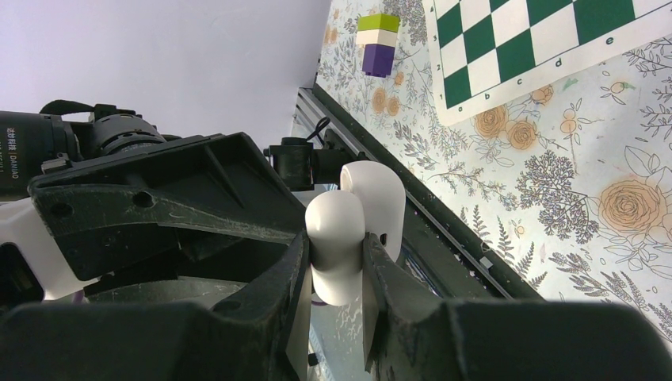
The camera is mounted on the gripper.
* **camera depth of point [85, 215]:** 151 mm
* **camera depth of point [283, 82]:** 816 mm
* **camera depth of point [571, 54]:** 278 mm
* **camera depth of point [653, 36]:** 232 mm
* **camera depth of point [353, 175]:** 140 mm
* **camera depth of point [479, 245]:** 380 mm
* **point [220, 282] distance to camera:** 177 mm
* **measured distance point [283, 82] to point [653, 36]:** 698 mm
